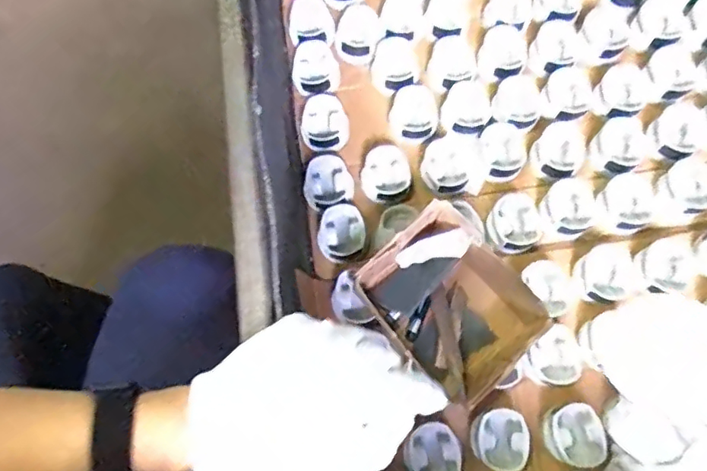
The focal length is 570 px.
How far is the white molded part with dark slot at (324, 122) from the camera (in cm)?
89.1
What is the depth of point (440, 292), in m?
0.69
